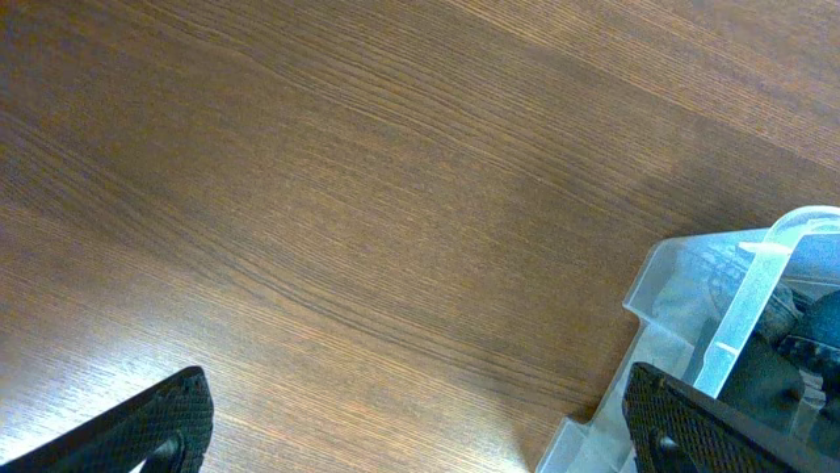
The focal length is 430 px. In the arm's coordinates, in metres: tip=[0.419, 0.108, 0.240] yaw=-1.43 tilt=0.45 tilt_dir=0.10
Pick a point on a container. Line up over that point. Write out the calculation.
Container: pixel (718, 304)
Where the gripper would land: (414, 276)
Error right in the picture ≈ 0.172 m
Error up in the picture ≈ -0.003 m
Picture right, in the arm's axes = (cos(yaw), sin(yaw)) = (cos(-1.43), sin(-1.43)) = (0.140, -0.990)
Picture up, in the arm's axes = (-sin(yaw), cos(yaw)) = (0.990, 0.140)
Move = error right × picture right + error up × picture up = 0.172 × (0.140, -0.990) + (-0.003) × (0.990, 0.140) = (0.021, -0.171) m
Target = tip + move = (0.419, 0.108) + (0.021, -0.171) = (0.440, -0.063) m
Distance to move = √(0.021² + (-0.171)²) = 0.172 m
Lined up already (within 0.02 m)? 0.172 ≥ 0.02, so no
